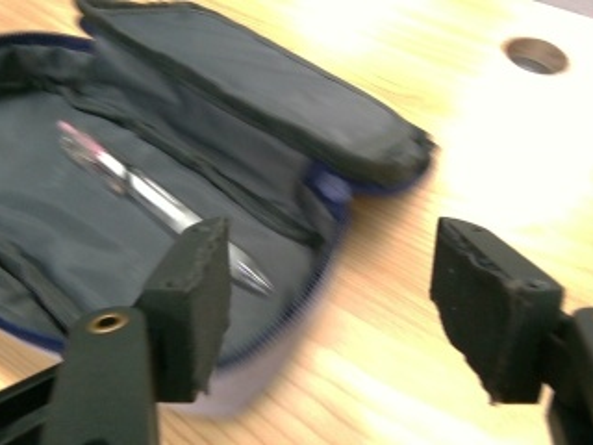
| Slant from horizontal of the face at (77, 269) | 8° |
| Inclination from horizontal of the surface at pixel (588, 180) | 0° |
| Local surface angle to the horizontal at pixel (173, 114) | 72° |
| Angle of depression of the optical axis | 56° |
